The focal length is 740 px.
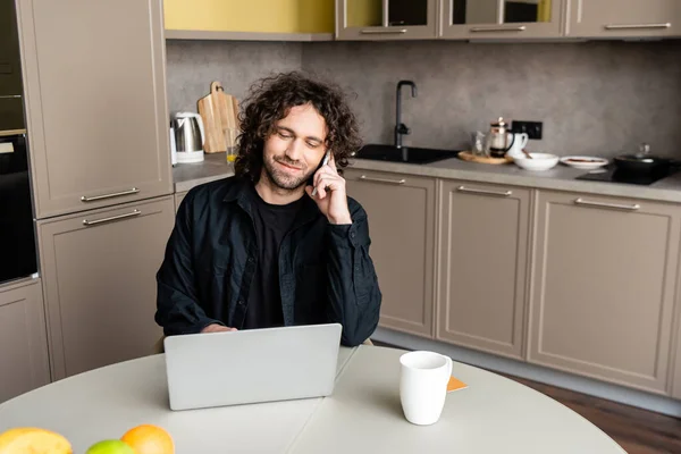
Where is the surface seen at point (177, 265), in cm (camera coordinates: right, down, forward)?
(-40, 9, 184)

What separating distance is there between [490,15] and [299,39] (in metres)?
1.04

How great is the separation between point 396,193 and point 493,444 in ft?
7.61

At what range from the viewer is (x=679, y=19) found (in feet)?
9.29

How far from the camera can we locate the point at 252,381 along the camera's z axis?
4.27 ft

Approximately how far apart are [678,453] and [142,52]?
2450 millimetres

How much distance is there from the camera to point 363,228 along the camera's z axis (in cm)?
182

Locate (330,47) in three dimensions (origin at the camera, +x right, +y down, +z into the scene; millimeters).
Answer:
(-54, -1008, 4172)

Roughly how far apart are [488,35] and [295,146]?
1.79m

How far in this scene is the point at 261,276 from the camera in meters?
1.84

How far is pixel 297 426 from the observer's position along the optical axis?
126 cm

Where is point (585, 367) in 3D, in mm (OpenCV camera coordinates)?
(1025, 587, 3119)

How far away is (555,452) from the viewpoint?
119cm

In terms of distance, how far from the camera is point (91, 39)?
2576 millimetres

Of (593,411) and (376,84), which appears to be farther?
(376,84)

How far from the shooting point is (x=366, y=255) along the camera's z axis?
70.1 inches

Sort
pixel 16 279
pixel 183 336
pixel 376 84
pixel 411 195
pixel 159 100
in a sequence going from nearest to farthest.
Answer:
pixel 183 336 → pixel 16 279 → pixel 159 100 → pixel 411 195 → pixel 376 84

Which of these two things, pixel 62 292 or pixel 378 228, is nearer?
pixel 62 292

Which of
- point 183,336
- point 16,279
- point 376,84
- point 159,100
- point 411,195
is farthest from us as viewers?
point 376,84

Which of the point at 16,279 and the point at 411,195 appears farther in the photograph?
the point at 411,195

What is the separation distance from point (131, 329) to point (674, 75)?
98.2 inches

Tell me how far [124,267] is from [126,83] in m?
0.68

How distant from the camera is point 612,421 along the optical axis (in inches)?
116
